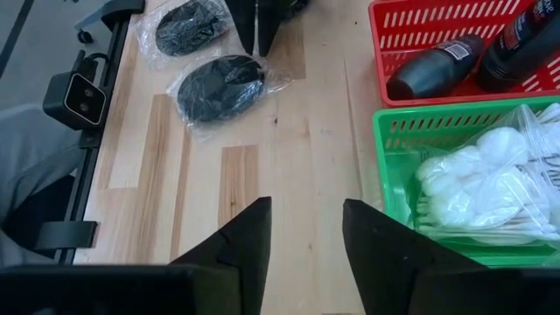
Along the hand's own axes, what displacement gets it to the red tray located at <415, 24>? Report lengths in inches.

Right by 4.8 inches, up by 3.2 inches and forward by 8.3 inches.

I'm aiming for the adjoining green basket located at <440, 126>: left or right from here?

Right.

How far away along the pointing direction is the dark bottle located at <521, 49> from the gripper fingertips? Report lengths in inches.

5.4 inches.

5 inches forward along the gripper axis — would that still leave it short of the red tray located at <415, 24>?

Yes.

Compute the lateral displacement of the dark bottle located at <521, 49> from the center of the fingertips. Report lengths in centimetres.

Right by 17.6 centimetres.

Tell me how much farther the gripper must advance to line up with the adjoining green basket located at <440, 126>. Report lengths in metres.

0.128 metres.

